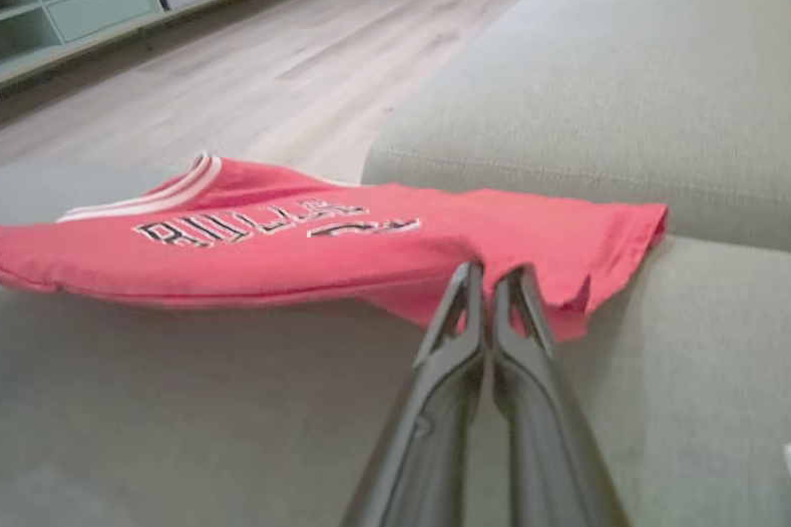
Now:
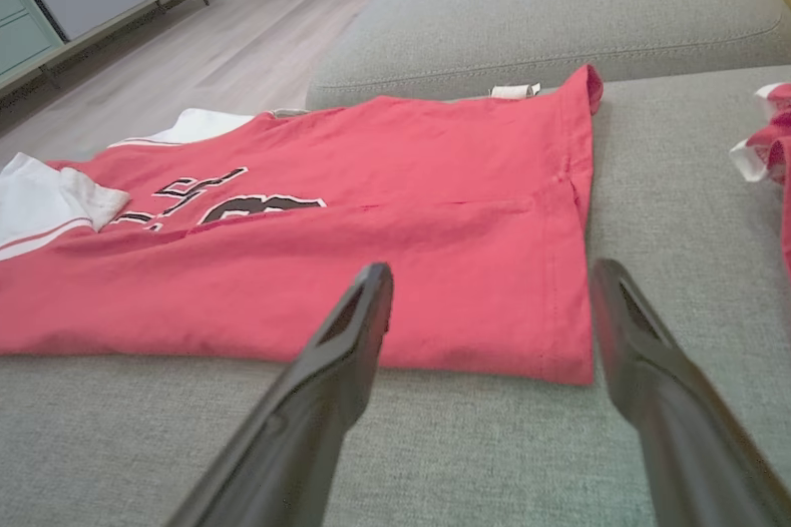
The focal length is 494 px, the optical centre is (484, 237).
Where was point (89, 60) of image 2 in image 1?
[183, 28]
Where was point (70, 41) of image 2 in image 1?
[170, 10]
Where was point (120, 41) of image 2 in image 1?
[217, 15]
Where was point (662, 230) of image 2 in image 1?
[690, 514]
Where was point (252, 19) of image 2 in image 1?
[341, 19]
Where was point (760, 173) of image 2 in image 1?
out of view
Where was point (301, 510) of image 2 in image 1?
on the gripper
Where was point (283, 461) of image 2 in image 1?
on the gripper
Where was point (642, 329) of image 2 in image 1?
on the gripper
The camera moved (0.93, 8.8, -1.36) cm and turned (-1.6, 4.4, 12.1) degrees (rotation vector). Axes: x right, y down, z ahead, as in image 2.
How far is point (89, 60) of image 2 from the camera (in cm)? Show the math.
In image 1: (183, 28)
Lens distortion: too large to triangulate
Estimated depth ~ 229.2 cm
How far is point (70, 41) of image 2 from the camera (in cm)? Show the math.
In image 1: (170, 10)
Lens distortion: too large to triangulate
Estimated depth ~ 195.3 cm
